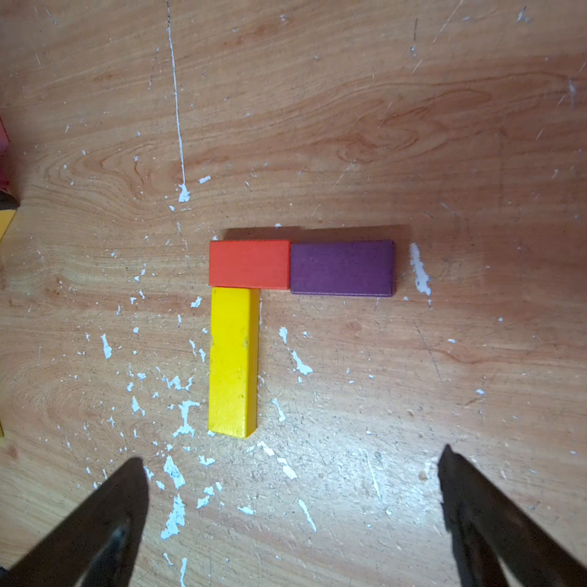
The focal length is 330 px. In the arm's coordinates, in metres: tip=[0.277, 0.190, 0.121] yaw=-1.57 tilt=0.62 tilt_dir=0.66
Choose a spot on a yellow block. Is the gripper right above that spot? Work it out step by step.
Yellow block: pixel (233, 351)
Going straight down, the gripper lands at: (370, 382)
Offset right in the image ≈ -0.086 m
Offset up in the image ≈ 0.013 m
Image right, in the arm's axes = (cos(yaw), sin(yaw)) = (cos(-1.57), sin(-1.57)) = (0.001, -1.000)
Image up, in the arm's axes = (-sin(yaw), cos(yaw)) = (1.000, 0.001)
Move = offset right · image right + offset up · image up = -0.086 · (0.001, -1.000) + 0.013 · (1.000, 0.001) = (0.013, 0.086) m
Target = tip + move = (0.277, 0.190) + (0.013, 0.086) = (0.290, 0.276) m
Distance to move = √(0.013² + 0.086²) = 0.087 m
Lined up (within 0.02 m)? 0.087 ≥ 0.02, so no
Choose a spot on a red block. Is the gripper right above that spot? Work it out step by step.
Red block: pixel (246, 263)
Going straight down, the gripper lands at: (370, 382)
Offset right in the image ≈ -0.076 m
Offset up in the image ≈ 0.066 m
Image right, in the arm's axes = (cos(yaw), sin(yaw)) = (cos(-1.57), sin(-1.57)) = (0.001, -1.000)
Image up, in the arm's axes = (-sin(yaw), cos(yaw)) = (1.000, 0.001)
Move = offset right · image right + offset up · image up = -0.076 · (0.001, -1.000) + 0.066 · (1.000, 0.001) = (0.066, 0.076) m
Target = tip + move = (0.277, 0.190) + (0.066, 0.076) = (0.343, 0.266) m
Distance to move = √(0.066² + 0.076²) = 0.101 m
Lined up (within 0.02 m)? 0.101 ≥ 0.02, so no
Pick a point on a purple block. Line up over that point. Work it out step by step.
Purple block: pixel (331, 267)
Going straight down, the gripper lands at: (370, 382)
Offset right in the image ≈ -0.020 m
Offset up in the image ≈ 0.063 m
Image right, in the arm's axes = (cos(yaw), sin(yaw)) = (cos(-1.57), sin(-1.57)) = (0.001, -1.000)
Image up, in the arm's axes = (-sin(yaw), cos(yaw)) = (1.000, 0.001)
Move = offset right · image right + offset up · image up = -0.020 · (0.001, -1.000) + 0.063 · (1.000, 0.001) = (0.063, 0.020) m
Target = tip + move = (0.277, 0.190) + (0.063, 0.020) = (0.340, 0.210) m
Distance to move = √(0.063² + 0.020²) = 0.066 m
Lined up already (within 0.02 m)? 0.066 ≥ 0.02, so no
